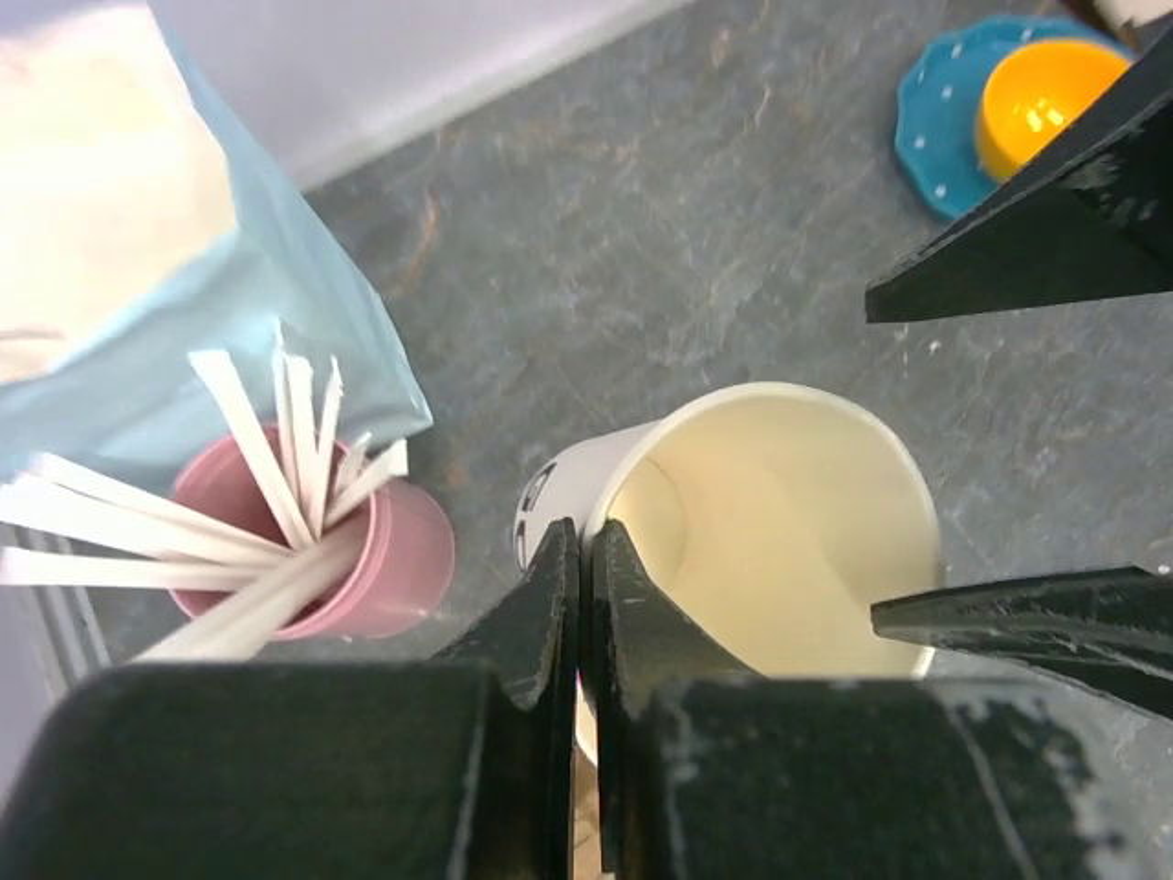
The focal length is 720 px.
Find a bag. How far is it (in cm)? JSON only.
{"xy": [160, 239], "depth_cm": 25.1}
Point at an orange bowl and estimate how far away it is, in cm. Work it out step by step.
Location: (1049, 81)
Opposite edges: (975, 147), (1090, 43)
Apparent size = sqrt((1090 - 975)^2 + (147 - 43)^2) = 155 px
True size ≈ 10.6 cm
Distance = focal length * true size / apparent size = 720 * 10.6 / 155 = 49.2 cm
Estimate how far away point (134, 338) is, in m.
0.261
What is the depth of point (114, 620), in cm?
49.0
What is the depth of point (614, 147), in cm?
56.1
